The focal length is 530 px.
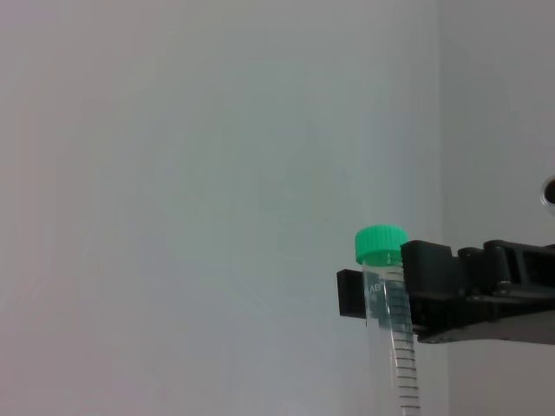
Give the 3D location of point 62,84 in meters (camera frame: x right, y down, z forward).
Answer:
(-0.157, -0.095, 0.400)

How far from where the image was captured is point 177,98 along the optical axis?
0.47 meters

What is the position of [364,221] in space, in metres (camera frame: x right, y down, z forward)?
(0.113, 0.014, 0.640)

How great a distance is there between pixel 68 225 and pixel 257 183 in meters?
0.19

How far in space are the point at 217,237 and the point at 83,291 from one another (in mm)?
132

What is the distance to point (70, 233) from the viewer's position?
1.322 feet

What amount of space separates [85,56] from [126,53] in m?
0.04

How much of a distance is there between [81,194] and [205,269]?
12.9 cm

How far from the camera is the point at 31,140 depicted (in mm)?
389

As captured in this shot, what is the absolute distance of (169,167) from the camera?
46.1 centimetres

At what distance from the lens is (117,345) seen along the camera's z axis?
0.42 meters

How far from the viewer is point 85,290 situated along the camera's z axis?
1.330ft

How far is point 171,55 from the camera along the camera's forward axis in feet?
1.52

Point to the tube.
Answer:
(397,346)

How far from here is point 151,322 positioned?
43.8cm
